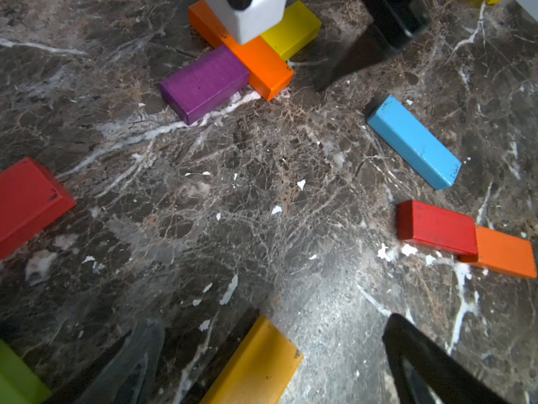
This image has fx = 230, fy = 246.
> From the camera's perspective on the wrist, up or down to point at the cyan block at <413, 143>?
up
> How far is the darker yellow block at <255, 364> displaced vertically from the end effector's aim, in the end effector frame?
down 4.1cm
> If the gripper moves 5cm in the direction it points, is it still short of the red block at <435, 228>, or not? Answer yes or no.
yes
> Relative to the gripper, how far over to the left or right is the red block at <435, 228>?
right 12.8cm
